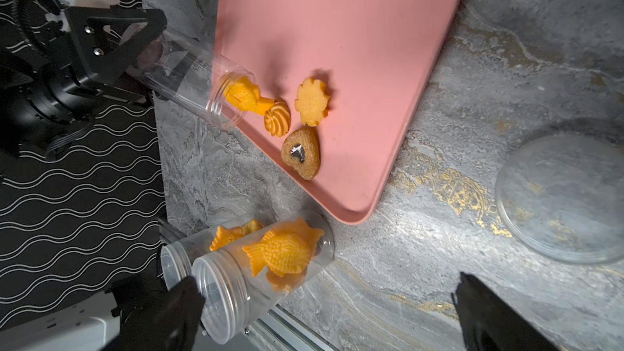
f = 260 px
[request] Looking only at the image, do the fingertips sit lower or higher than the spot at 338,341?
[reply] Higher
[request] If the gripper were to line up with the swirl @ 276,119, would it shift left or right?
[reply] Left
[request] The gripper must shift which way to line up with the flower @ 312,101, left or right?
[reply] Left
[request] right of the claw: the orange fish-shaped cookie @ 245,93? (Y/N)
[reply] N
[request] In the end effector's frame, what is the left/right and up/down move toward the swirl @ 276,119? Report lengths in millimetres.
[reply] 64 mm to the left, 22 mm down
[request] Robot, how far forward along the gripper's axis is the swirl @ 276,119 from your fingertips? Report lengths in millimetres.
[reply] 214 mm
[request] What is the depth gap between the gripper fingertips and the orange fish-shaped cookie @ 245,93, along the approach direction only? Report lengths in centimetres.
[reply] 20.4 cm
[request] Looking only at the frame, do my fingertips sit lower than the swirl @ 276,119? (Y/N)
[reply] Y
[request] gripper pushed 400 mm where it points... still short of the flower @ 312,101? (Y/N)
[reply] N
